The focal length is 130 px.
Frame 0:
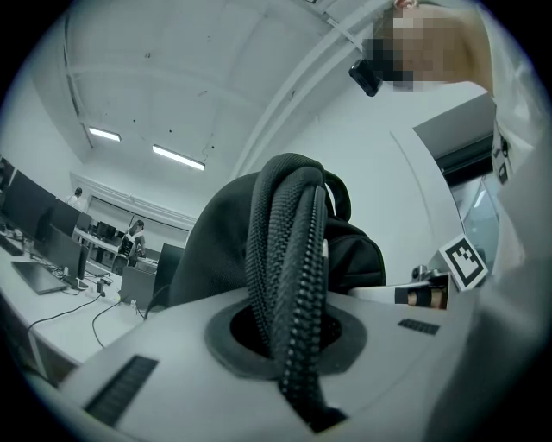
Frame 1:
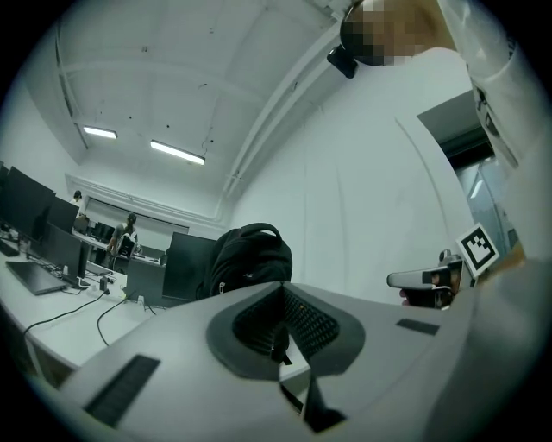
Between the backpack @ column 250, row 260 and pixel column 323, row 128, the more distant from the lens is pixel column 323, row 128.
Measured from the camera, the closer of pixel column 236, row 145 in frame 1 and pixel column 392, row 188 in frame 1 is pixel column 392, row 188 in frame 1.
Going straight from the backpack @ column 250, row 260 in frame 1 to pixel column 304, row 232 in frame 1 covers 0.62m.
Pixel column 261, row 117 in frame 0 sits 1.32m from the camera.
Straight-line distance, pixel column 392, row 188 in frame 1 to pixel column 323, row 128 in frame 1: 0.91m.
